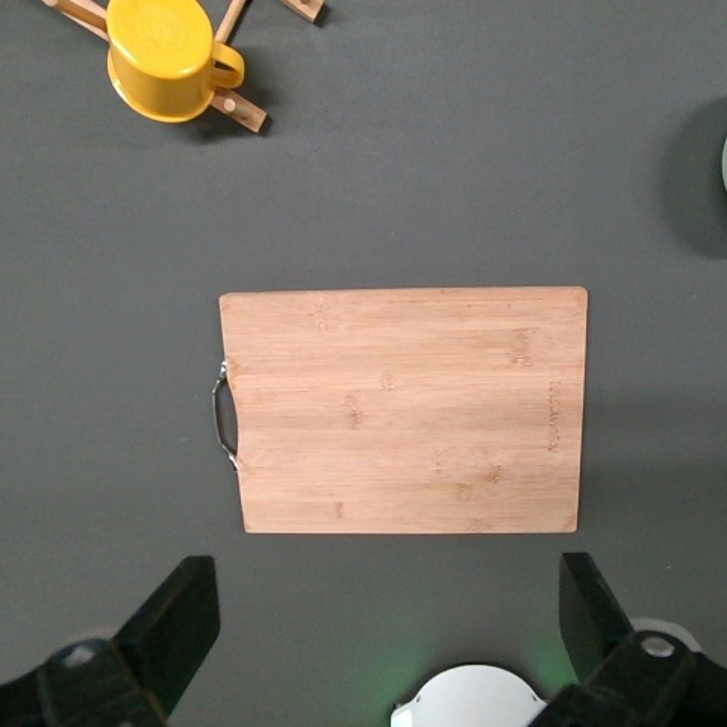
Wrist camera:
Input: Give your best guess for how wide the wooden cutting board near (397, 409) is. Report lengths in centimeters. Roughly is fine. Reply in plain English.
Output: The wooden cutting board near (397, 409) measures 33 cm across.
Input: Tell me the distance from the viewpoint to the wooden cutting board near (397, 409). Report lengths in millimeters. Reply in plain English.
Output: From the viewpoint of this photo, the wooden cutting board near (397, 409) is 552 mm away.
